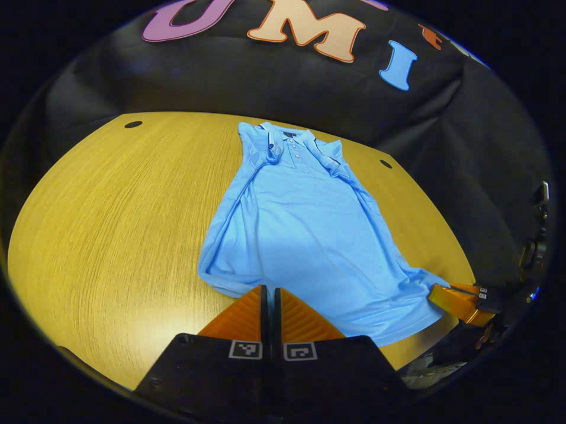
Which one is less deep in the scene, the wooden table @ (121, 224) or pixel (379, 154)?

Going with the wooden table @ (121, 224).

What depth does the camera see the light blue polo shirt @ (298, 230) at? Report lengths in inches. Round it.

Estimated at 10 inches.

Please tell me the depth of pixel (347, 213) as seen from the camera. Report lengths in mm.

Around 300 millimeters.

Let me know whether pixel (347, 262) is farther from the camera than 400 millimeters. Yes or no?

no

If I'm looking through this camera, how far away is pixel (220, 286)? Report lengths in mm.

Looks like 161 millimeters.

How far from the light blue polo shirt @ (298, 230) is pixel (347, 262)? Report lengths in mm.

The distance is about 81 millimeters.

